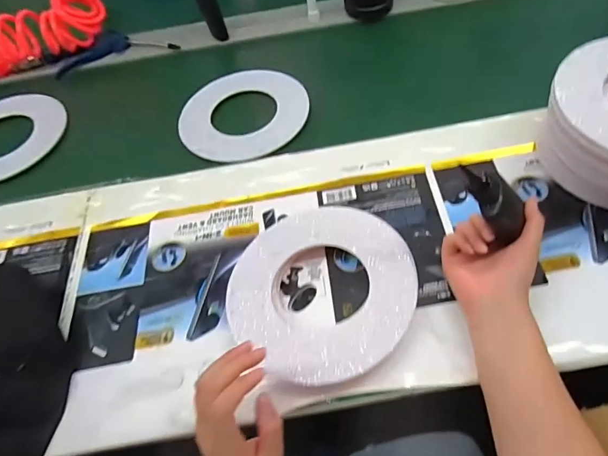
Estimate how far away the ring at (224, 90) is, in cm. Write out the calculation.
Edge pixels: (178, 133), (309, 100)
Actual span ≈ 20.3 cm
Span in pixels = √((309 − 178)² + (133 − 100)²) = 135 px
Focal length ≈ 420 px
Depth = focal length × actual span ÷ span in pixels = 420 × 20.3 ÷ 135 = 63.2 cm
